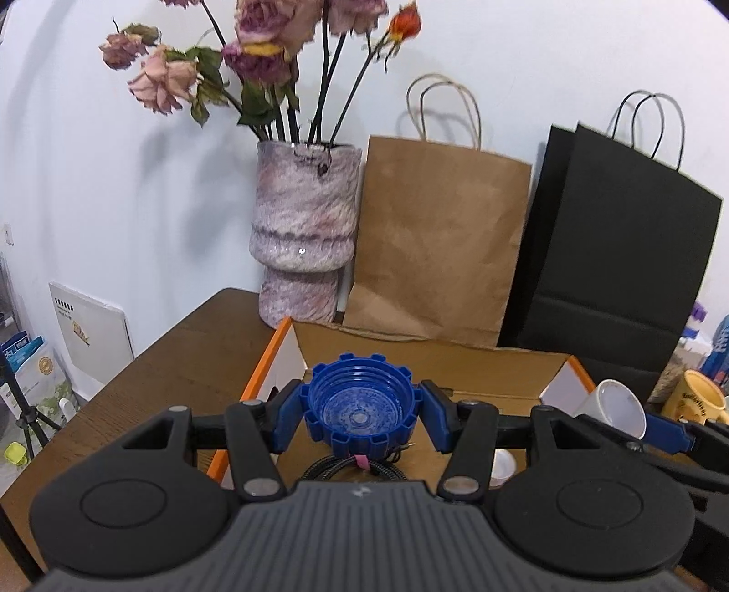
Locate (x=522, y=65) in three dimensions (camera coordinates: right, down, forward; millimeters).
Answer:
(211, -316, 331)

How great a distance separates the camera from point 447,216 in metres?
0.386

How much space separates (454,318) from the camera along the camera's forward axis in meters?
0.418

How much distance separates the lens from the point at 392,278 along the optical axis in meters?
0.434

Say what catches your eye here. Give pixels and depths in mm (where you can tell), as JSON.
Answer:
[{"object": "big blue ridged cap", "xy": [360, 410], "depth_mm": 145}, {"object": "coiled black cable", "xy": [356, 469]}, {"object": "brown paper bag", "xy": [438, 246], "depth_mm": 398}, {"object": "black paper bag", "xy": [615, 255], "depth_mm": 308}, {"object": "brown table", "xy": [173, 374], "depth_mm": 337}, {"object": "open cardboard box", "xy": [433, 360], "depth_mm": 359}]

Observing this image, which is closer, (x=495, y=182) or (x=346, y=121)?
(x=495, y=182)

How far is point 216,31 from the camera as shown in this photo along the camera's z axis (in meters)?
0.271

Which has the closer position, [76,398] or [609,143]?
[609,143]

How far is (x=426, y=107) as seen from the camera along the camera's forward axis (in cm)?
38.9

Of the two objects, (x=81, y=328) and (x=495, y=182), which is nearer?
(x=495, y=182)

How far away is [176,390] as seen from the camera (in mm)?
317

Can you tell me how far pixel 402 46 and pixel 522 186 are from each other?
0.246 meters

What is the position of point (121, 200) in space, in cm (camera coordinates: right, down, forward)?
(-50.0, -21.6, 55.2)

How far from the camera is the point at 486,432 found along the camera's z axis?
8.4 cm

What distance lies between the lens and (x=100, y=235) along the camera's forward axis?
0.602m

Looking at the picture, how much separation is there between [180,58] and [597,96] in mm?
513

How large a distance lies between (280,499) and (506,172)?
40.0 centimetres

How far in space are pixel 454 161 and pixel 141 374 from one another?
17.21 inches
